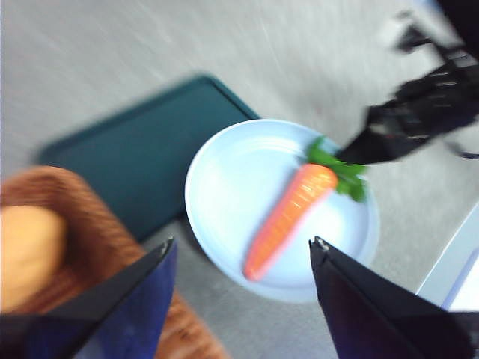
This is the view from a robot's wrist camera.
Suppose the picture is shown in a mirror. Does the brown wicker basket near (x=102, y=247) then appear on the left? No
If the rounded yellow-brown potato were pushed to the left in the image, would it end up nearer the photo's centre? No
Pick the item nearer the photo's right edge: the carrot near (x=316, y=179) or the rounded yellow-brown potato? The carrot
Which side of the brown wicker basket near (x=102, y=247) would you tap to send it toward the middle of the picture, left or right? Left
